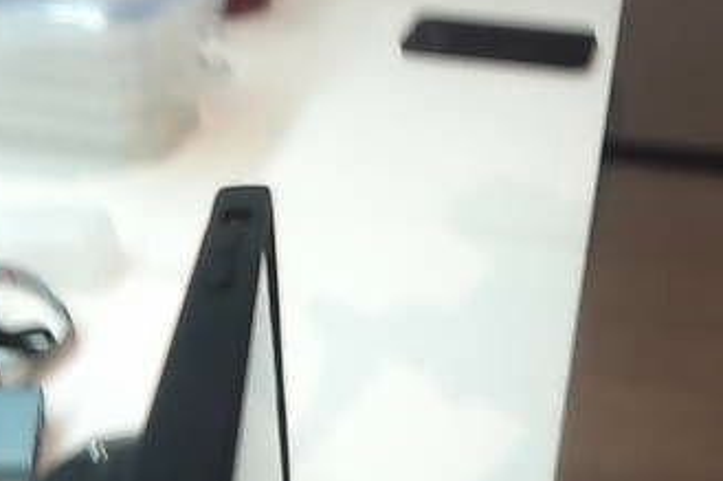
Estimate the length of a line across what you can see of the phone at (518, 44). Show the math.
Physical size ≈ 16.2 cm
Edge pixels: (408, 35), (592, 50)
Apparent size = sqrt((592 - 408)^2 + (50 - 35)^2) = 185 px
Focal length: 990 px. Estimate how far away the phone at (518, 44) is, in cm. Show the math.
Distance from the camera = focal length * physical size / apparent size = 990 * 16.2 / 185 = 86.7 cm
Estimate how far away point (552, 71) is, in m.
0.86
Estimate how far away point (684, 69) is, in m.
2.10
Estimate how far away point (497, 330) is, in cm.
56.9
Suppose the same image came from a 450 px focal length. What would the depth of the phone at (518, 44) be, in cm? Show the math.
Distance from the camera = focal length * physical size / apparent size = 450 * 16.2 / 185 = 39.4 cm
